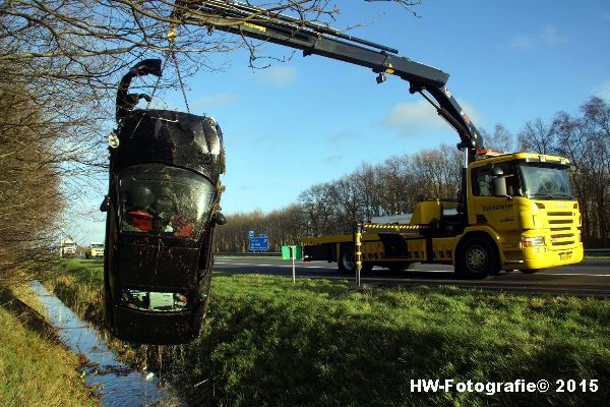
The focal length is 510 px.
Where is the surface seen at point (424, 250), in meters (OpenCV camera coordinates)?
(3.38, 1.34, 14.43)

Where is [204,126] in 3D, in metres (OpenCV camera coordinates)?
(-1.42, -1.09, 7.25)

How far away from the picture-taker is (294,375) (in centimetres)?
786

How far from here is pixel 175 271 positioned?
668 centimetres

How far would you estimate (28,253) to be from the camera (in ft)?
39.7

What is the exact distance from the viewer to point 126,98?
207 inches

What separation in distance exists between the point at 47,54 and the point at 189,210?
2753 millimetres

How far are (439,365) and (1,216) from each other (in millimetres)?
8069

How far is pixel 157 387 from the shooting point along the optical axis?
10477mm

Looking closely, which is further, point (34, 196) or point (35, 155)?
point (34, 196)

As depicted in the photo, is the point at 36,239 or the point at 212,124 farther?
the point at 36,239

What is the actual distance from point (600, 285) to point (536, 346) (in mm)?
5615

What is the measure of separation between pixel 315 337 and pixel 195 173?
3339 millimetres

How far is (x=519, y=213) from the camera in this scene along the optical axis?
452 inches

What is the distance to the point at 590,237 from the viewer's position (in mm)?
44438

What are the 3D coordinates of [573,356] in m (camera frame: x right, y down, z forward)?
(2.62, 1.49, 4.96)

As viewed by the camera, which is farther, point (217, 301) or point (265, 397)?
point (217, 301)

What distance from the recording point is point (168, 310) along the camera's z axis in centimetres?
681

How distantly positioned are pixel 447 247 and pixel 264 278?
19.1ft

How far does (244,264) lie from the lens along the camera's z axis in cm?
3123

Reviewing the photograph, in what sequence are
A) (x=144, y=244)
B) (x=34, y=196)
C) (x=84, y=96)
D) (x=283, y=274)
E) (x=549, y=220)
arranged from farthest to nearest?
1. (x=283, y=274)
2. (x=549, y=220)
3. (x=34, y=196)
4. (x=144, y=244)
5. (x=84, y=96)

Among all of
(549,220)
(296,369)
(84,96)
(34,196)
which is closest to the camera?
(84,96)

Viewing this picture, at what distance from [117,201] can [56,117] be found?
4.39ft
